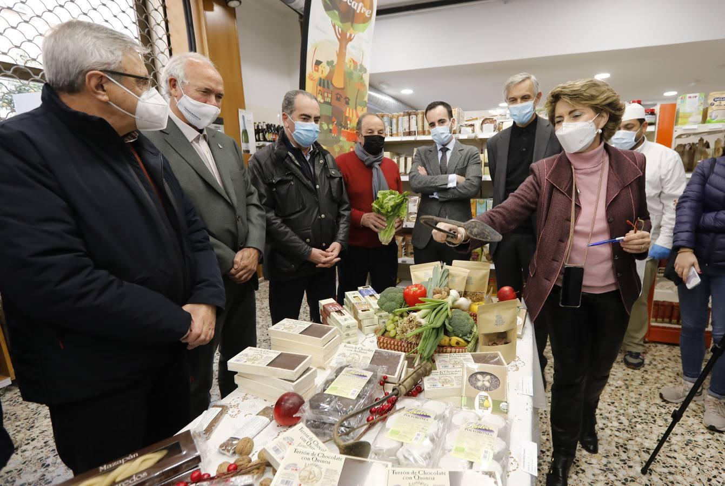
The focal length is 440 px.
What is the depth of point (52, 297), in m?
1.112
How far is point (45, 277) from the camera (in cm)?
109.7
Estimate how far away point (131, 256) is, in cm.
126.8
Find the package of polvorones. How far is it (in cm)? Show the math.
Pixel: (342, 398)
Opposite edges: (310, 430), (376, 366)
Size in the image = sqrt((376 - 310)**2 + (430 - 366)**2) = 92 px
True size ~ 25.4 cm
Depth = focal length * true size / size in the image = 440 * 25.4 / 92 = 121.5 cm
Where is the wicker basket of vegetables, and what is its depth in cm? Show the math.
Pixel: (428, 319)
Opposite edges: (378, 326), (475, 320)
Size in the image = sqrt((475 - 378)**2 + (326 - 320)**2) = 97 px
True size ~ 33.9 cm
Depth = focal length * true size / size in the image = 440 * 33.9 / 97 = 153.8 cm
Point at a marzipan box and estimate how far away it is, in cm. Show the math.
Pixel: (270, 363)
Opposite edges: (227, 361), (308, 365)
Size in the image = sqrt((308 - 227)**2 + (365 - 361)**2) = 81 px
True size ~ 25.0 cm
Depth = focal length * true size / size in the image = 440 * 25.0 / 81 = 135.8 cm
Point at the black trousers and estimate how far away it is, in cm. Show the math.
Pixel: (582, 359)
Opposite edges: (563, 454), (594, 294)
Size in the image = sqrt((594 - 563)**2 + (454 - 294)**2) = 163 px
True size ~ 66.5 cm
Depth = focal length * true size / size in the image = 440 * 66.5 / 163 = 179.5 cm
